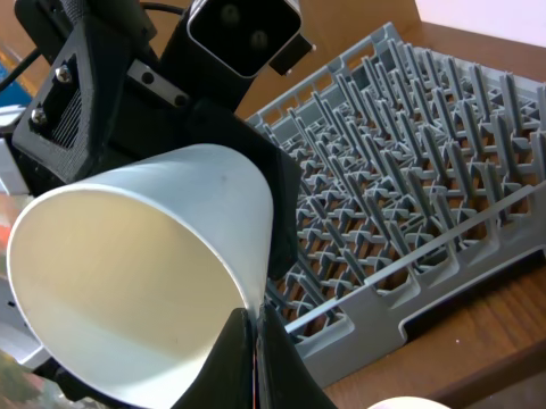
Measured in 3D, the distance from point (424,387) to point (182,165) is 0.34 metres.
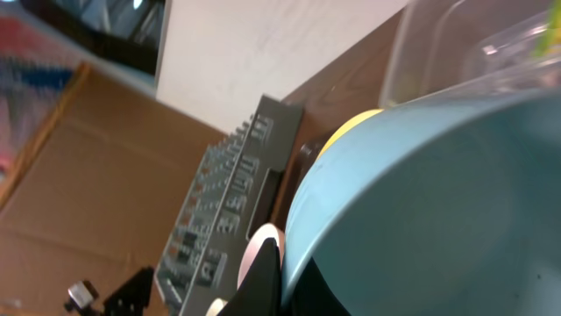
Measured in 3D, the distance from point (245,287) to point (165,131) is 1.15 metres.
